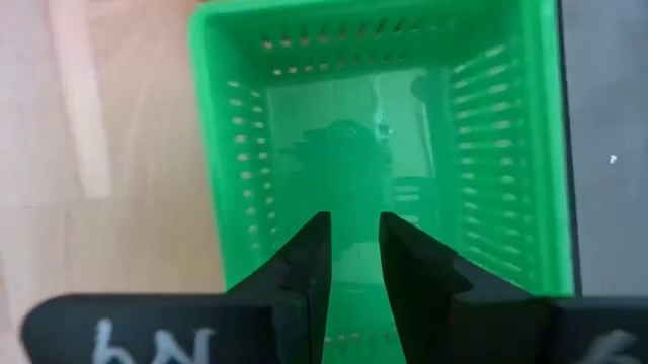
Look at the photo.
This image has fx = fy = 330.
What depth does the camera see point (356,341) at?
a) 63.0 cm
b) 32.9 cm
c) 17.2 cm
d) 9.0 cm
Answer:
c) 17.2 cm
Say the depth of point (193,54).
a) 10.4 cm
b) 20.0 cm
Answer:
a) 10.4 cm
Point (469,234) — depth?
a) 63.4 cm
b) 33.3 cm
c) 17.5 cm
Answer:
c) 17.5 cm
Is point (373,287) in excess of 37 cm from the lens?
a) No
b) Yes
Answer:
a) No
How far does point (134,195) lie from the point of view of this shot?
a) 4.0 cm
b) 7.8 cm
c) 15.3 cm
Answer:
c) 15.3 cm
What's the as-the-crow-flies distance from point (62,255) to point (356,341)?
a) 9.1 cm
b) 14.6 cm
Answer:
b) 14.6 cm
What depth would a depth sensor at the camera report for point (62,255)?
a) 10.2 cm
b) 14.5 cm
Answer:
b) 14.5 cm
